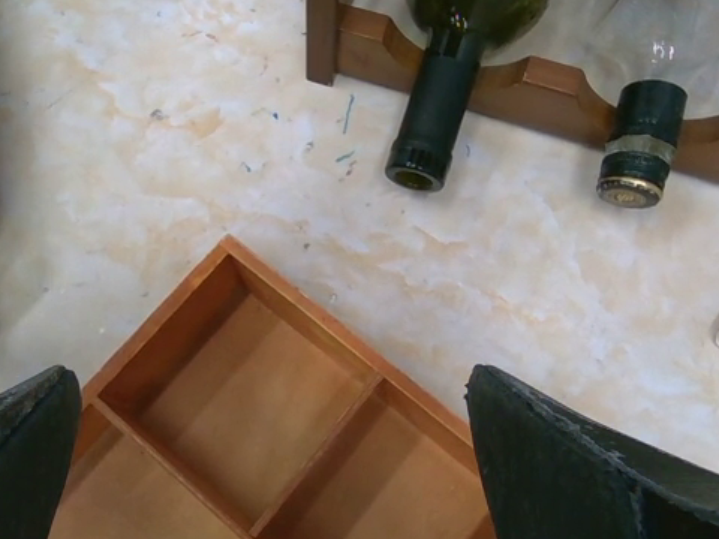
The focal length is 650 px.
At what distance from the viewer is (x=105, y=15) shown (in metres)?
0.360

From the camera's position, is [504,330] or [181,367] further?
[504,330]

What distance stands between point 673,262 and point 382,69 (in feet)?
0.578

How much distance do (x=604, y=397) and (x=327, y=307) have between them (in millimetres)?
138

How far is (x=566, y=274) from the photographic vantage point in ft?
1.099

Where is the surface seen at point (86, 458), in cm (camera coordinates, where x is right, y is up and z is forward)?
(-12.5, -8.7, 28.2)

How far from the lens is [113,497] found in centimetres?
27.9

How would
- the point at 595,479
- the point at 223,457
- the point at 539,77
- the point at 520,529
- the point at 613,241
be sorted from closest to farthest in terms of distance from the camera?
the point at 595,479 < the point at 520,529 < the point at 223,457 < the point at 539,77 < the point at 613,241

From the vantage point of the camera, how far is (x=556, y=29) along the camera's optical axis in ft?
1.104

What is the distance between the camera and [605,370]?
0.321 meters

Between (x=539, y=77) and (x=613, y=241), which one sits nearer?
(x=539, y=77)

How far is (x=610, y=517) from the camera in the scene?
8.8 cm

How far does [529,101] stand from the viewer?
332 mm

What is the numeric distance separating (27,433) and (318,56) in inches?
10.54

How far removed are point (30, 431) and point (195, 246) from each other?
0.215m

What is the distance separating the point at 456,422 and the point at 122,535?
15.5cm

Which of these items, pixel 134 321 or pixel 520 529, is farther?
pixel 134 321

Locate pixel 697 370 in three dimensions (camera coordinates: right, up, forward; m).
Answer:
(0.160, -0.049, 0.325)

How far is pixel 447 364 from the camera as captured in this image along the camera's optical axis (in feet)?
1.035

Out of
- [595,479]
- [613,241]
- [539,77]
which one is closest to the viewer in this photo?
[595,479]

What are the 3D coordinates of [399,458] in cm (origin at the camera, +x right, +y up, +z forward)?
(1.7, -8.7, 29.6)

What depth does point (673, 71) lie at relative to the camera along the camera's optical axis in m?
0.322

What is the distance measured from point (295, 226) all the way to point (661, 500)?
10.44 inches
